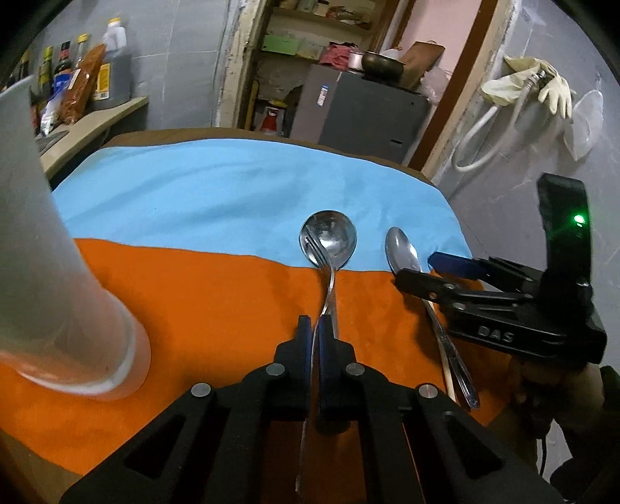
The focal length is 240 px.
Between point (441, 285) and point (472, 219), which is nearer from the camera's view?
point (441, 285)

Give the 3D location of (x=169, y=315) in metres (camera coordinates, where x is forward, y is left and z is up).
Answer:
(0.114, 0.080, -0.030)

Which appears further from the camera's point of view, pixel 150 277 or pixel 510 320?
pixel 150 277

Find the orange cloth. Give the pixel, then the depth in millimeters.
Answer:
(194, 310), 121 millimeters

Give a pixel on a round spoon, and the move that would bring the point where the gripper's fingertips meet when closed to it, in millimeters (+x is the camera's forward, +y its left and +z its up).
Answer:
(329, 239), offset (49, -14, 52)

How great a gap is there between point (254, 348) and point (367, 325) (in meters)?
0.07

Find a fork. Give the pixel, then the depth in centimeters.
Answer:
(324, 259), 17.2 centimeters

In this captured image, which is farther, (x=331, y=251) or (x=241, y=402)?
(x=331, y=251)

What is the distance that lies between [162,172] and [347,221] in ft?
0.54

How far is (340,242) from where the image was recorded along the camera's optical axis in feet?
0.59

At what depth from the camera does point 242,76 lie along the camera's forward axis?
46.4 cm

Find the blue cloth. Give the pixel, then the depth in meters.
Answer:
(233,186), 0.183 meters

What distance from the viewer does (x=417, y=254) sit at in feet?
0.71

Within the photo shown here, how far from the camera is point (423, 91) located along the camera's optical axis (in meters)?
0.82

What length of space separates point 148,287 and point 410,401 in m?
0.14

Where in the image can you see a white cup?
(58, 271)

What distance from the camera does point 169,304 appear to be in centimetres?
11.8

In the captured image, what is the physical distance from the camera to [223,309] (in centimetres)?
12.8

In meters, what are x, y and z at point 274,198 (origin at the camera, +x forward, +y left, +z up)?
(0.193, 0.031, 0.053)

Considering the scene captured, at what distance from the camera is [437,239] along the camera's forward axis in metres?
0.23

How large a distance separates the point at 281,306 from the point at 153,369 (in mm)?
84

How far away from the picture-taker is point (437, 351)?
0.15m
